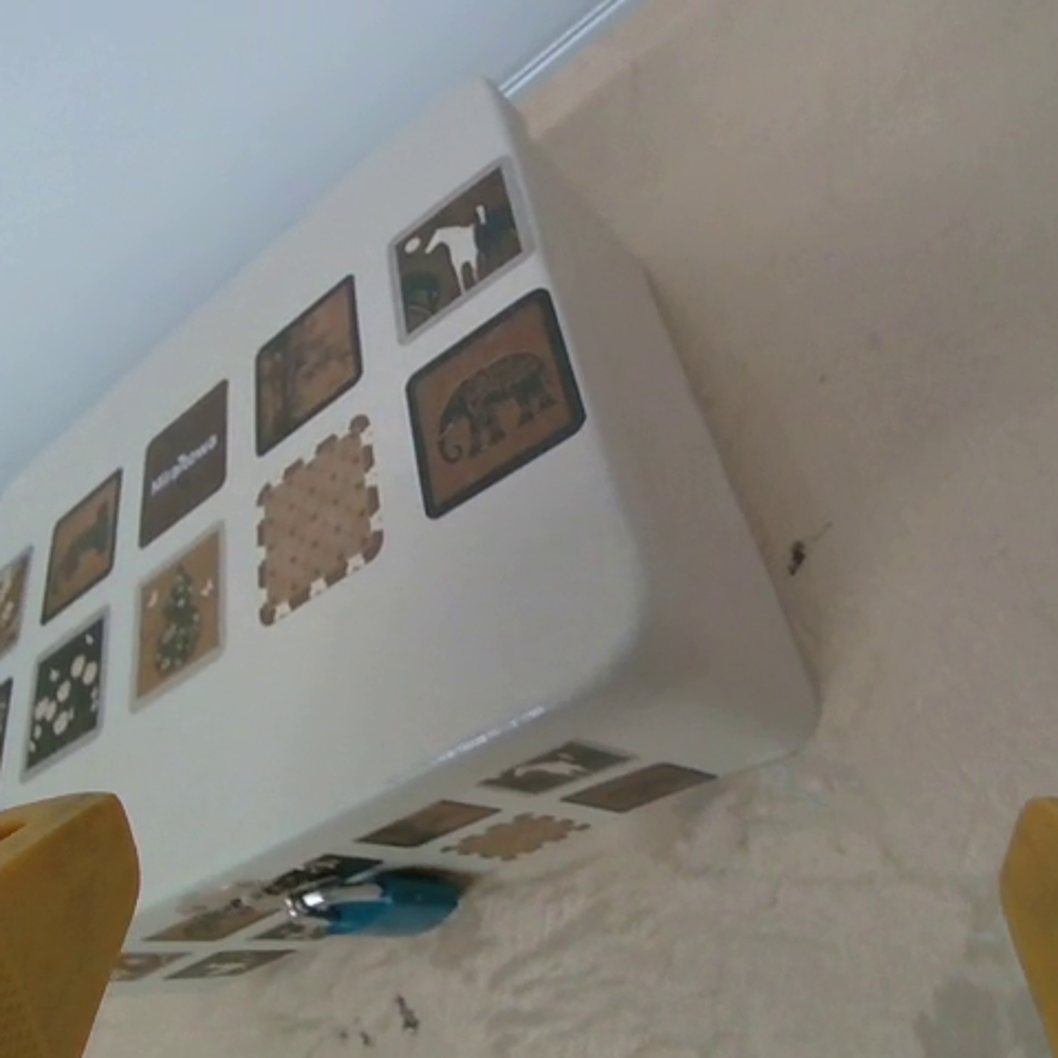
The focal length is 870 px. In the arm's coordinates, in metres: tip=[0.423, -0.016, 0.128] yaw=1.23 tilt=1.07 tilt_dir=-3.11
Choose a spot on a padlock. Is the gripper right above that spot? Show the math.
Padlock: at (386, 900)
Spot straight below the gripper: (886, 906)
Gap right in the picture ≈ -0.111 m
Gap up in the picture ≈ 0.004 m
Picture right, in the arm's axes = (cos(yaw), sin(yaw)) = (cos(1.23), sin(1.23)) = (0.334, 0.942)
Picture up, in the arm's axes = (-sin(yaw), cos(yaw)) = (-0.942, 0.334)
Move = gap right * picture right + gap up * picture up = -0.111 * (0.334, 0.942) + 0.004 * (-0.942, 0.334) = (-0.041, -0.103) m
New position = tip + move = (0.423, -0.016) + (-0.041, -0.103) = (0.382, -0.119) m
Distance to move = sqrt((-0.041)^2 + (-0.103)^2) = 0.111 m
Lined up (within 0.02 m)? 0.111 >= 0.02, so no
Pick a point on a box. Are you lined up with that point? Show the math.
Box: at (479, 662)
Spot straight below the gripper: (886, 906)
Gap right in the picture ≈ -0.039 m
Gap up in the picture ≈ 0.036 m
Picture right, in the arm's axes = (cos(yaw), sin(yaw)) = (cos(1.23), sin(1.23)) = (0.334, 0.942)
Picture up, in the arm's axes = (-sin(yaw), cos(yaw)) = (-0.942, 0.334)
Move = gap right * picture right + gap up * picture up = -0.039 * (0.334, 0.942) + 0.036 * (-0.942, 0.334) = (-0.047, -0.025) m
New position = tip + move = (0.423, -0.016) + (-0.047, -0.025) = (0.376, -0.041) m
Distance to move = sqrt((-0.047)^2 + (-0.025)^2) = 0.053 m
Lined up (within 0.02 m)? 0.053 >= 0.02, so no
